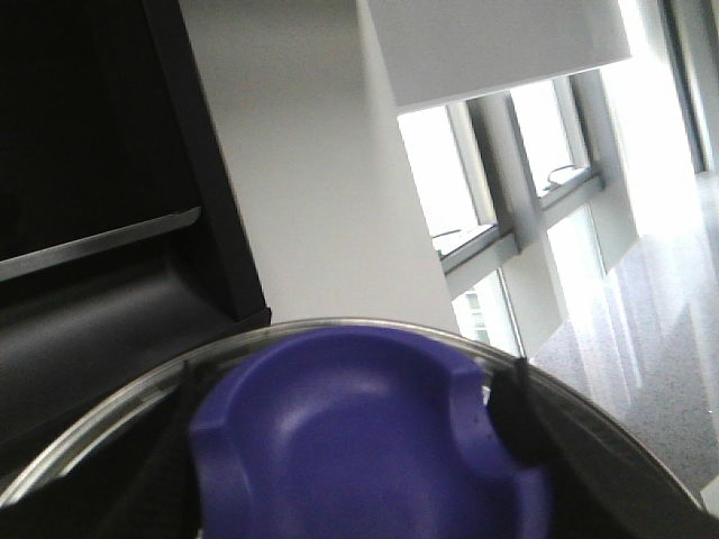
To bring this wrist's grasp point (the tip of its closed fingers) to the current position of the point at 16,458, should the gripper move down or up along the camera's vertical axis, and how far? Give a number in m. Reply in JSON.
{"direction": "down", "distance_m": 0.102}

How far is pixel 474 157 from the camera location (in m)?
1.71

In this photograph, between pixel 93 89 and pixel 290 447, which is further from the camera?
pixel 93 89

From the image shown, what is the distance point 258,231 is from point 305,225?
2.64 inches

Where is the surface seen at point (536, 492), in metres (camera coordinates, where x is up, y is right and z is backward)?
(-0.039, 0.028, -0.089)

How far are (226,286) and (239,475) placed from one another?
402mm

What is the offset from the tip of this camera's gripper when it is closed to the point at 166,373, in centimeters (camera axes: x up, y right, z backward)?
(-0.5, -5.8, -5.2)

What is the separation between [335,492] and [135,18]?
1.436ft

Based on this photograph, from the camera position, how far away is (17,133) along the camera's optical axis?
16.19 inches

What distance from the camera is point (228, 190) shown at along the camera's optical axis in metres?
0.48

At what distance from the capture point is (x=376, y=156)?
75.0 centimetres

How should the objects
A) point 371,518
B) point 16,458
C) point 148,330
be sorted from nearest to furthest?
point 371,518 < point 16,458 < point 148,330

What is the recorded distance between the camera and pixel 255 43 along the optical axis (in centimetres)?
61.6

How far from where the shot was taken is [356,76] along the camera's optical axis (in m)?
0.74

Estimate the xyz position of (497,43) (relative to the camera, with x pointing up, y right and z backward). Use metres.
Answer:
(0.492, 0.330, -1.343)

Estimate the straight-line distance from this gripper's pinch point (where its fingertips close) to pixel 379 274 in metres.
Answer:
0.62

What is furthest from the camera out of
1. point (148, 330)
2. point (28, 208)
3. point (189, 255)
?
point (189, 255)

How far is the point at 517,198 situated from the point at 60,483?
5.743ft

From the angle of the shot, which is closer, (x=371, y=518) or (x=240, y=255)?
(x=371, y=518)

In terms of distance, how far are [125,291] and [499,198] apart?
1.46 m

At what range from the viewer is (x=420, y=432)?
0.10m

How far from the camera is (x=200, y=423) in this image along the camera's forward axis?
0.09 m

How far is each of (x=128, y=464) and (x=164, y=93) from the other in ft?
1.37

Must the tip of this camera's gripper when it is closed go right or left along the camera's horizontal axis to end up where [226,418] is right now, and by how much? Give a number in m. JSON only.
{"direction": "left", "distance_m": 0.022}

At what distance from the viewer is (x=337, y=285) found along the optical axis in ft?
2.21

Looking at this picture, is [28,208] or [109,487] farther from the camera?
[28,208]

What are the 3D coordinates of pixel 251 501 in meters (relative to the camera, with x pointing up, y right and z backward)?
(-0.041, -0.017, -0.089)
